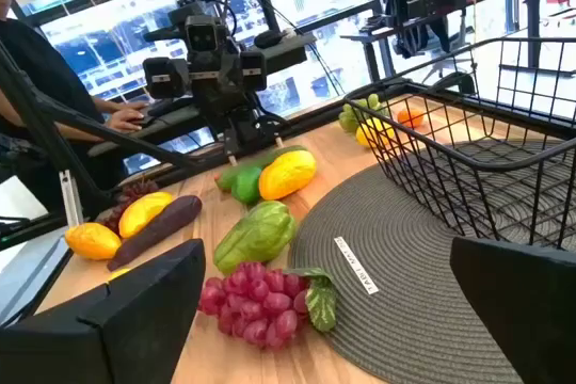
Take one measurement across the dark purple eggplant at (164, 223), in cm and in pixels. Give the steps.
True size ≈ 15.5 cm
Opposite edges: (111, 259), (199, 200)
Size in pixels = sqrt((199 - 111)^2 + (259 - 200)^2) = 106 px
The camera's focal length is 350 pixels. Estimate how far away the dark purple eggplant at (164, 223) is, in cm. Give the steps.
Depth = focal length * true size / size in pixels = 350 * 15.5 / 106 = 51.2 cm
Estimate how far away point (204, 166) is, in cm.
75.0
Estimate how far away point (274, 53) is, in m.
1.113
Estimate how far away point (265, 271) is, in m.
0.320
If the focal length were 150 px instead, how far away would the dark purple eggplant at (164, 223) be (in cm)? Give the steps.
Depth = focal length * true size / size in pixels = 150 * 15.5 / 106 = 21.9 cm
